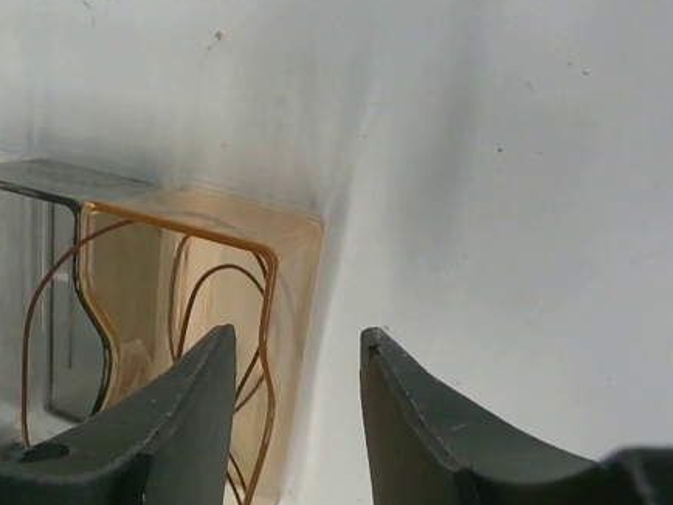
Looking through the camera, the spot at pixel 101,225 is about 23 cm away.
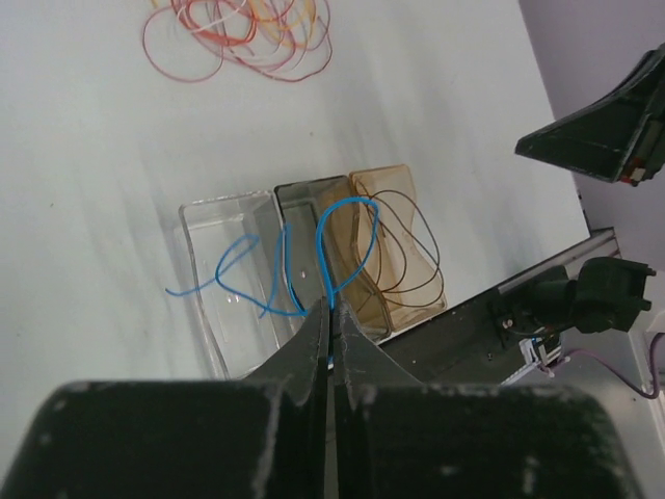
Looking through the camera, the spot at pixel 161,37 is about 38 cm away.
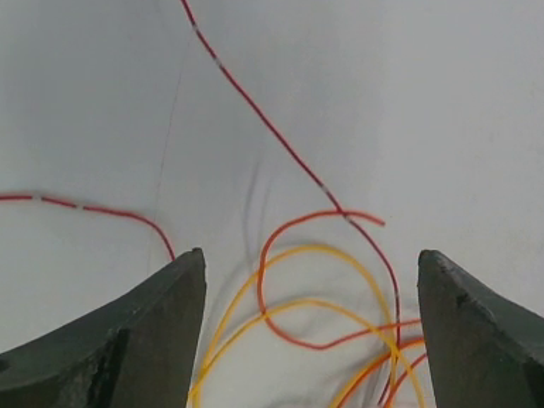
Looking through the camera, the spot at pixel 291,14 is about 21 cm away.
